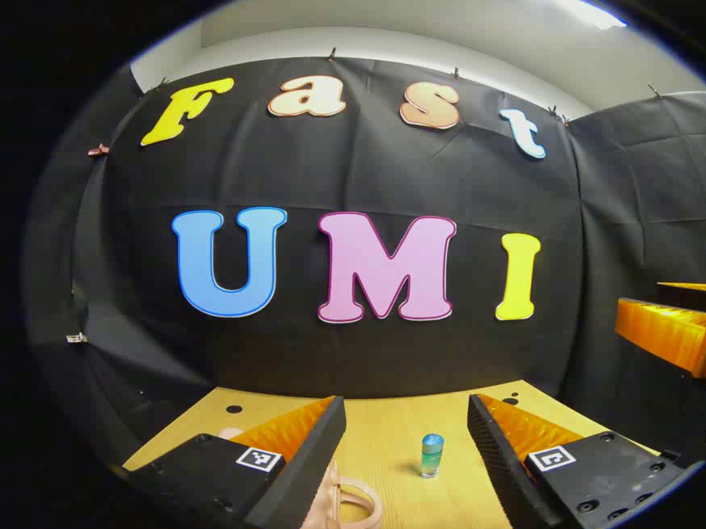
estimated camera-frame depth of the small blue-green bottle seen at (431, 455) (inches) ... 12.8
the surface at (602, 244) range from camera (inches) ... 26.5
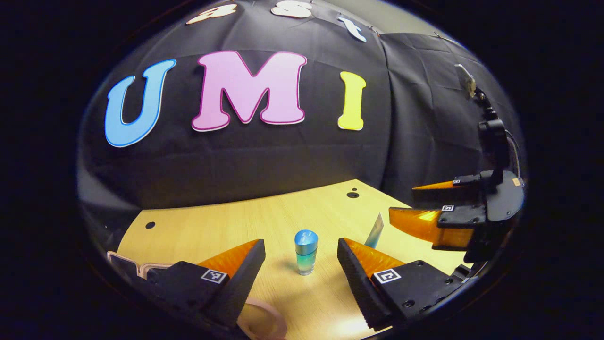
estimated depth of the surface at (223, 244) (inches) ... 13.0
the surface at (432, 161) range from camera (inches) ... 25.7
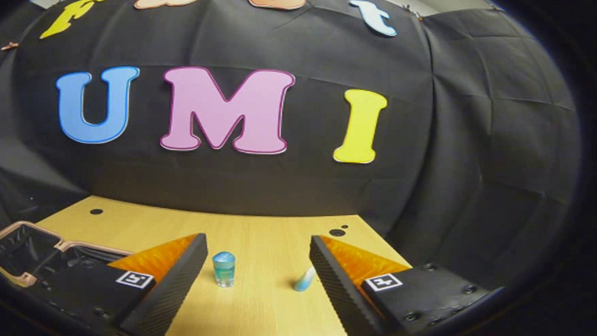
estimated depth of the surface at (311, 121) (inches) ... 24.4
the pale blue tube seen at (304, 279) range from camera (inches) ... 14.7
